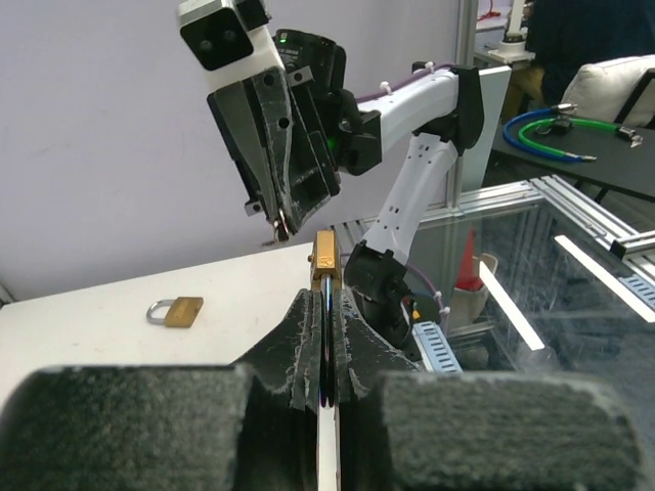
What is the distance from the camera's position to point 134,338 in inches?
28.03

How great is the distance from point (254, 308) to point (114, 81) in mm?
459

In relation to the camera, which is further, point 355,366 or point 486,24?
point 486,24

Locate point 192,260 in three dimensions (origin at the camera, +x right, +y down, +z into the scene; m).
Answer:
(-0.305, 0.024, 0.906)

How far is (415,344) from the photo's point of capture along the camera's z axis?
635 mm

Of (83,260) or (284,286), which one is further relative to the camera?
(83,260)

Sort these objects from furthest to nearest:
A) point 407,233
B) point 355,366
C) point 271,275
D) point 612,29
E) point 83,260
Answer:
point 612,29 > point 83,260 > point 271,275 > point 407,233 > point 355,366

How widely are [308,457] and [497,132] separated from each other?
1.344 metres

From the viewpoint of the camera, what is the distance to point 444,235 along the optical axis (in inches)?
33.61

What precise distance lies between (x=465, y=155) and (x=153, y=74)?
662 mm

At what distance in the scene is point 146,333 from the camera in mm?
717

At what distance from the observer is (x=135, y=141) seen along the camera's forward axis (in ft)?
2.427

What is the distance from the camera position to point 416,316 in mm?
684

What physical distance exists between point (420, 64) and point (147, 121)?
1.586ft

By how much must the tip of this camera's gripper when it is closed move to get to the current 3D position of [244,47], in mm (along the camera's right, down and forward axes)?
(-60, -161, 134)

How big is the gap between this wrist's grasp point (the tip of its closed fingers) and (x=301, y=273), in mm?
651

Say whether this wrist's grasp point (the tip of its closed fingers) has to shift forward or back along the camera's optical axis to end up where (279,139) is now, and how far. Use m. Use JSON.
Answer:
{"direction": "forward", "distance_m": 0.114}

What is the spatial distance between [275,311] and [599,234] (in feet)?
2.107

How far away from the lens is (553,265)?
0.741m

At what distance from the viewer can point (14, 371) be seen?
0.685 metres

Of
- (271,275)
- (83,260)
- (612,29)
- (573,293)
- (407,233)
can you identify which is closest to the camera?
(407,233)

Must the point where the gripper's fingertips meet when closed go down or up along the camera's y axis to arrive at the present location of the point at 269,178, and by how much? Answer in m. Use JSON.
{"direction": "up", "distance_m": 0.062}

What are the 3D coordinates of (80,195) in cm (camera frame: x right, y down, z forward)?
(-48.5, -10.5, 77.8)

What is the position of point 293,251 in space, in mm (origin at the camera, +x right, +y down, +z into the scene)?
(-74, 3, 859)

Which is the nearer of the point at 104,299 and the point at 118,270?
the point at 104,299

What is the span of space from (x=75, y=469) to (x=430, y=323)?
0.668m

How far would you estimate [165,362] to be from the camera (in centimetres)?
65.9
